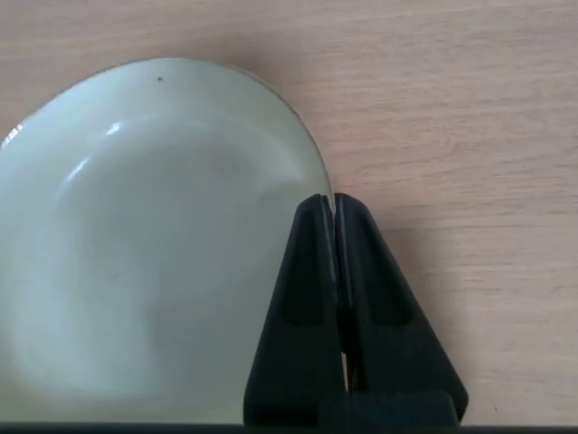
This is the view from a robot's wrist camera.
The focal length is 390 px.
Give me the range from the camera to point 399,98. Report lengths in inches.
6.2 in
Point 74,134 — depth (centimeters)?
16.9 cm
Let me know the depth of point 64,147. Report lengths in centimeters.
17.0 cm
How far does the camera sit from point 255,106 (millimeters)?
153 mm
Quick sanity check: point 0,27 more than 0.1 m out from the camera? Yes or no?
yes
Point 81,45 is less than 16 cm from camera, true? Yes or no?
no
